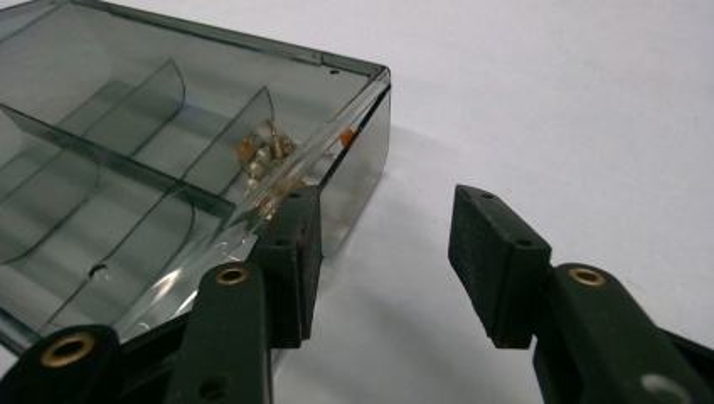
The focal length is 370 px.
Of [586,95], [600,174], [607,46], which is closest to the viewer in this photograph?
[600,174]

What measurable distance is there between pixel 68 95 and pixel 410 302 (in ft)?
0.700

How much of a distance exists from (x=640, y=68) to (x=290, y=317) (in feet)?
0.747

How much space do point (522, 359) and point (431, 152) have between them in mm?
93

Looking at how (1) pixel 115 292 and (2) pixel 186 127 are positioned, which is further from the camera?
(2) pixel 186 127

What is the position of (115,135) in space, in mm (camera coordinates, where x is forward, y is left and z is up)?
(177, 117, 32)

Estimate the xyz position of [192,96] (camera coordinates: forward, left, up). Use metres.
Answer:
(0.201, 0.090, 0.058)

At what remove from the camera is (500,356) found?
12.0 cm

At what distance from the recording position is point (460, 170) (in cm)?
16.5

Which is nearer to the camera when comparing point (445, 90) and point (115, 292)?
point (115, 292)

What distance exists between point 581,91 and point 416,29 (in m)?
0.102

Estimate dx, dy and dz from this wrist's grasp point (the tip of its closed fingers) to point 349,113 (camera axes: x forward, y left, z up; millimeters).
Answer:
(13, 11, 37)

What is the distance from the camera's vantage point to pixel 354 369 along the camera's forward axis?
121 millimetres

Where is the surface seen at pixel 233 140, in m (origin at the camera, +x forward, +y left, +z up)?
(0.158, 0.053, 0.026)

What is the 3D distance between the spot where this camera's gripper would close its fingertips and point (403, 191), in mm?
51

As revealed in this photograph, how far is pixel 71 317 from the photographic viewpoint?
137mm

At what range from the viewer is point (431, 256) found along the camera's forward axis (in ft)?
0.466

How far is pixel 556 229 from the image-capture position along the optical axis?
0.145 metres

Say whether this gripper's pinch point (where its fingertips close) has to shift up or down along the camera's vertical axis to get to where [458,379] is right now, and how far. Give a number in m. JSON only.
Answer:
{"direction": "down", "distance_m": 0.051}

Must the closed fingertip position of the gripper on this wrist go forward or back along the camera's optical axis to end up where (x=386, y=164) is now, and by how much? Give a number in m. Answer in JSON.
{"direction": "forward", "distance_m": 0.057}

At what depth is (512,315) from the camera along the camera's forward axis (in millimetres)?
76

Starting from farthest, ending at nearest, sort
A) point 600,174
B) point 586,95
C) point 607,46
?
point 607,46, point 586,95, point 600,174

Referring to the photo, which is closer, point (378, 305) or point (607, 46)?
point (378, 305)

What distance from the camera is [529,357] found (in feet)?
0.392

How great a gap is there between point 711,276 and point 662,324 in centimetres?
2.9

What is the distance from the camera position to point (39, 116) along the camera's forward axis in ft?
0.628

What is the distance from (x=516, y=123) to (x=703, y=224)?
83 millimetres
